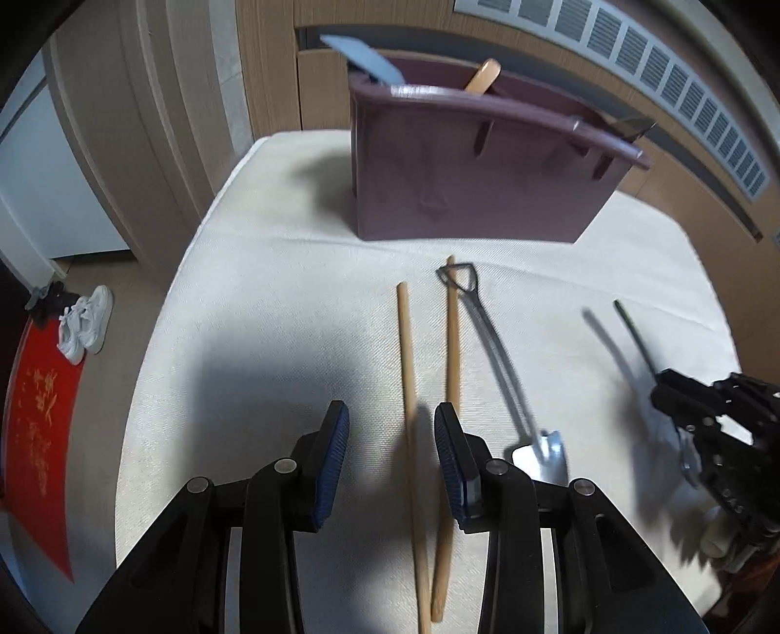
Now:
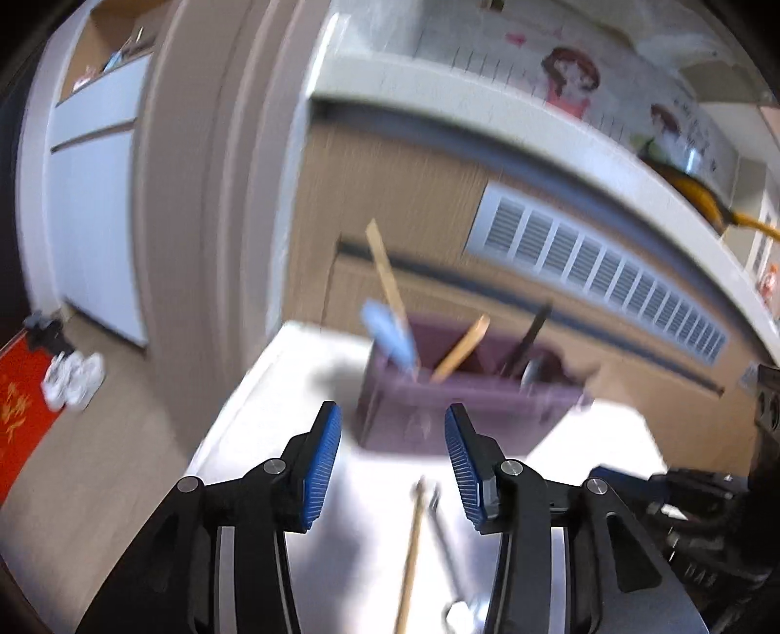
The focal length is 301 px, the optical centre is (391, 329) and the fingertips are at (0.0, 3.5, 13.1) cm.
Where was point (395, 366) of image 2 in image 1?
[381, 82]
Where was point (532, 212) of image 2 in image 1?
out of view
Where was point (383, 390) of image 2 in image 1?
[369, 104]
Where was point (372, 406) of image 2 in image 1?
[359, 148]
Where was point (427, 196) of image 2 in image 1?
out of view
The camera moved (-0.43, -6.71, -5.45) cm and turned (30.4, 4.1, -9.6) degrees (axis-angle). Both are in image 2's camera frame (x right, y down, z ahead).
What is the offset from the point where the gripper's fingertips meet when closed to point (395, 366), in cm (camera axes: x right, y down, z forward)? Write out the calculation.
In image 1: (381, 82)
Lens distortion: too large to triangulate
Depth by eye ≈ 18.9 cm
Right of the camera = (x - centre x) * depth / focal length = (395 - 391) * 18.9 / 301 = 0.3 cm
Down from the camera = (y - centre y) * depth / focal length = (366 - 329) * 18.9 / 301 = 2.3 cm
From the fingertips = (right, down, depth) - fingertips = (0.3, 2.3, 18.9) - (0.0, 3.5, 13.1) = (0.3, -1.2, 5.8) cm
Between the fingers? no
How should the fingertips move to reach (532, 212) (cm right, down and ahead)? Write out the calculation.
In image 1: out of view, so can't triangulate
Depth by eye ≈ 28.2 cm
Right of the camera ≈ 15.2 cm
Down from the camera ≈ -12.6 cm
From the fingertips = (right, down, depth) - fingertips = (15.2, -12.6, 28.2) - (0.0, 3.5, 13.1) = (15.2, -16.1, 15.1) cm
Between the fingers? no
